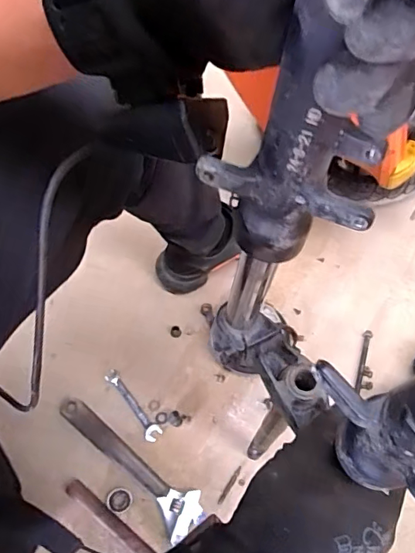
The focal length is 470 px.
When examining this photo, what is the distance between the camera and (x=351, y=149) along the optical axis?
21.1 cm

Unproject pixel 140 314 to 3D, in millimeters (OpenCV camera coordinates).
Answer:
(-110, 69, 806)

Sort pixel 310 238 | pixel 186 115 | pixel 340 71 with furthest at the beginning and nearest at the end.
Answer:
pixel 310 238 → pixel 186 115 → pixel 340 71

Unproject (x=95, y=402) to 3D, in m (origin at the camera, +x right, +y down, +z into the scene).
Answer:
(-0.169, 0.197, 0.725)

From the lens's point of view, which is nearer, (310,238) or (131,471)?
(131,471)

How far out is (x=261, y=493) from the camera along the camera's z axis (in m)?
0.245

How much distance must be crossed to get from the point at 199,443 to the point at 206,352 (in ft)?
0.486

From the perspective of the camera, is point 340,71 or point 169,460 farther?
point 169,460

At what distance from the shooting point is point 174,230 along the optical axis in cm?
66.3

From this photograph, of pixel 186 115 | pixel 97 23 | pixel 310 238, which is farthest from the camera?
pixel 310 238

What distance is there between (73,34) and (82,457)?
604mm

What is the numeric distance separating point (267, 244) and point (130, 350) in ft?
1.815

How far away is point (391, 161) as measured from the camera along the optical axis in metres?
0.678

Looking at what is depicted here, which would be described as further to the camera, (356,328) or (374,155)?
(356,328)

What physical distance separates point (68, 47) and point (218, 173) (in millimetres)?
82

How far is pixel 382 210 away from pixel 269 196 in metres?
0.750

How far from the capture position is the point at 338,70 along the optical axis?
16.6 centimetres

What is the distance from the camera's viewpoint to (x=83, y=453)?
0.688m

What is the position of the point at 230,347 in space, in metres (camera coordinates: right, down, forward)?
(0.019, 0.059, 0.379)

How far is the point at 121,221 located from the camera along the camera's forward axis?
0.869 meters

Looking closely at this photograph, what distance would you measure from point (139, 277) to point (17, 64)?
58.3 cm

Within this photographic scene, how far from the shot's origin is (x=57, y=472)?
26.43 inches

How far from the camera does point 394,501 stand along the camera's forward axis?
0.236 metres
